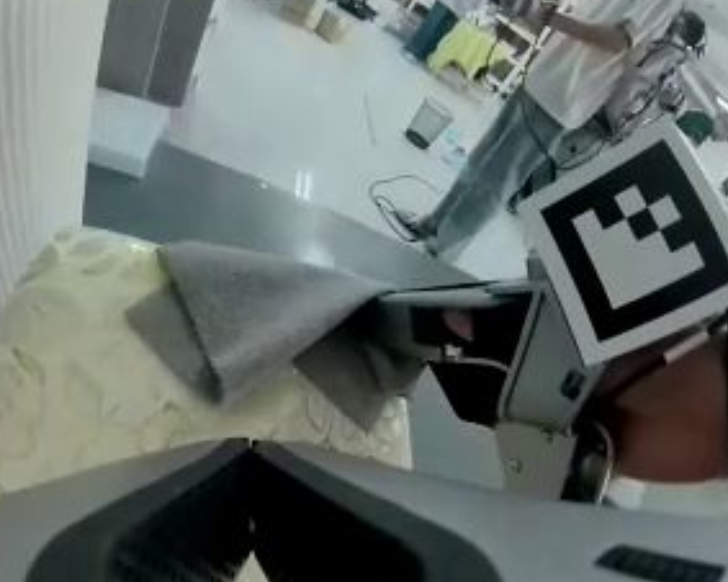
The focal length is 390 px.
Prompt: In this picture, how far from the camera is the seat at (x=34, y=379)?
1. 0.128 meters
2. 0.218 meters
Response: 1

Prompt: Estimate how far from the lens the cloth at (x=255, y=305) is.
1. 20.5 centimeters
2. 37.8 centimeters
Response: 1

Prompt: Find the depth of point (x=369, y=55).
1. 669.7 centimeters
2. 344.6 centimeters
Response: 2

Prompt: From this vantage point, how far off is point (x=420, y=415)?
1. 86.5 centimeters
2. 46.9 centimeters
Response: 1

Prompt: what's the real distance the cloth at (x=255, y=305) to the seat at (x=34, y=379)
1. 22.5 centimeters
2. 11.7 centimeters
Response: 2

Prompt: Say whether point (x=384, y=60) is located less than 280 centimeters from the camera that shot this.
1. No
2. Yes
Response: 1

